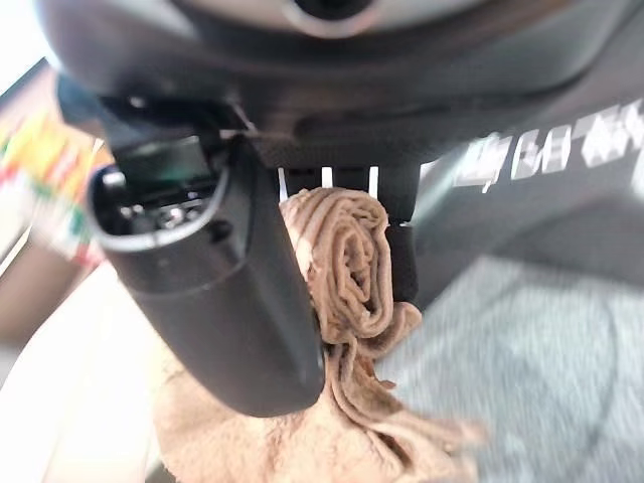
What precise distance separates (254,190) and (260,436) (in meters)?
0.086

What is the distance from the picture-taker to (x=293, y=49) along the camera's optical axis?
0.045m

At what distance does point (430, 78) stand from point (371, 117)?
0.040 feet

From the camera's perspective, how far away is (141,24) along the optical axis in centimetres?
4.2

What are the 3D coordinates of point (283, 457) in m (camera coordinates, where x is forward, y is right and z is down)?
(0.103, -0.013, 0.070)

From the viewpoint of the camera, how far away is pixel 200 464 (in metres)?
0.112

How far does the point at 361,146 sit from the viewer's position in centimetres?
7.7

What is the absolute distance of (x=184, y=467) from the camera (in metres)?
0.113

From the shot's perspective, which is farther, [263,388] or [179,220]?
[263,388]

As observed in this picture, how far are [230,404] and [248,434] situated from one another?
26 mm

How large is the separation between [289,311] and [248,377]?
0.073 feet

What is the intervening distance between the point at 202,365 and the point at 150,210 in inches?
1.61

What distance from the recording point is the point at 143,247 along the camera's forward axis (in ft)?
0.179

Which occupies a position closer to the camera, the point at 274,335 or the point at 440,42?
the point at 440,42

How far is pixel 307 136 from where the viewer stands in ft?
0.203

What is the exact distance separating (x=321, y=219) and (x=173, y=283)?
0.046 m

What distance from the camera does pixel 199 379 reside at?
0.267 feet

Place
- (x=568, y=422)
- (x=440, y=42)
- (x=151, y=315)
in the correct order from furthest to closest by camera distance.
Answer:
(x=568, y=422) > (x=151, y=315) > (x=440, y=42)

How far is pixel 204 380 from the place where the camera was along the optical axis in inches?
3.20

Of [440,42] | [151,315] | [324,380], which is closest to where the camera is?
[440,42]

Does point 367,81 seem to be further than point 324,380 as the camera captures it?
No

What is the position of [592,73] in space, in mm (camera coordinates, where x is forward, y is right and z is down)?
(178, 159, -103)

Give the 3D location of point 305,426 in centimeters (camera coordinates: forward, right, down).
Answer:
(10.0, -0.5, 5.8)
